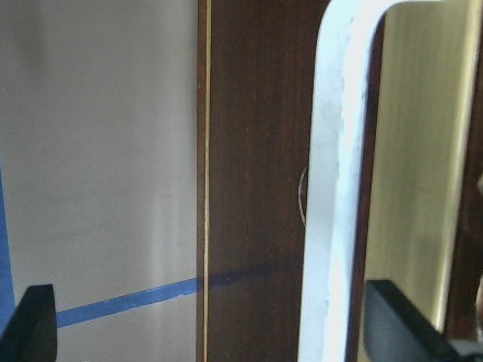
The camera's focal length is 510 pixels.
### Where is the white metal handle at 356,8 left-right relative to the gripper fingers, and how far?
3.4 centimeters right

